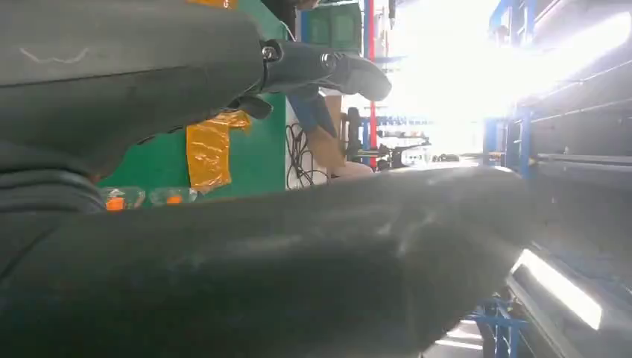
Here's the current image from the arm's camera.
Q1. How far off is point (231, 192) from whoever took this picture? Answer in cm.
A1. 68.5cm

